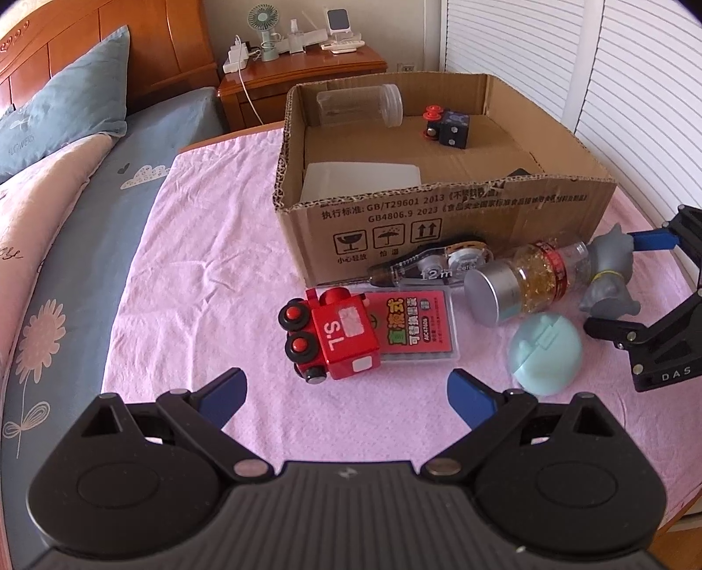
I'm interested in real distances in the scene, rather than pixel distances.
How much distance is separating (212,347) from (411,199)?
16.6cm

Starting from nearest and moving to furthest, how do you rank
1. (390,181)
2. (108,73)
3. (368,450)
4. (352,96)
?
(368,450) → (390,181) → (352,96) → (108,73)

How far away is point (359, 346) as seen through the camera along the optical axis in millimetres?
168

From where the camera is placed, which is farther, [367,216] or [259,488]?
[367,216]

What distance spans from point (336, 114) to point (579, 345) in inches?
12.63

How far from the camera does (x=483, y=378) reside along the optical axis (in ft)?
0.613

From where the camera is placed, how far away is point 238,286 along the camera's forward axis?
0.246 m

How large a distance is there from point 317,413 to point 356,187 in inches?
5.82

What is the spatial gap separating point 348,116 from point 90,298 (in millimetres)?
423

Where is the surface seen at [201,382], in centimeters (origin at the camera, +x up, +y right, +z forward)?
(-6.0, -9.9, 20.2)

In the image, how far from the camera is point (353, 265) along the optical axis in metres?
0.218

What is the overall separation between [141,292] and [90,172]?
24.00 inches

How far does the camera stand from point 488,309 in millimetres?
186

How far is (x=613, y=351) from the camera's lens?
0.181 metres

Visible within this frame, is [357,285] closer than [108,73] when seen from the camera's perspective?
Yes

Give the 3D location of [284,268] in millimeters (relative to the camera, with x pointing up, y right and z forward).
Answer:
(20, -49, 252)

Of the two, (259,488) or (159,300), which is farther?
(159,300)

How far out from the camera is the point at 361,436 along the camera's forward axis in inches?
6.94

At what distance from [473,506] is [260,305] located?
0.207m

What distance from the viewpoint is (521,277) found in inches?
7.07

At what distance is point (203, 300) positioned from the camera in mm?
239

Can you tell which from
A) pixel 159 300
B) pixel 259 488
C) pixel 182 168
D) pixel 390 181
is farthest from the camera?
pixel 182 168

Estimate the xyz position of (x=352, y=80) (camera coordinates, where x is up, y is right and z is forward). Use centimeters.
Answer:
(24.8, 0.6, 32.1)
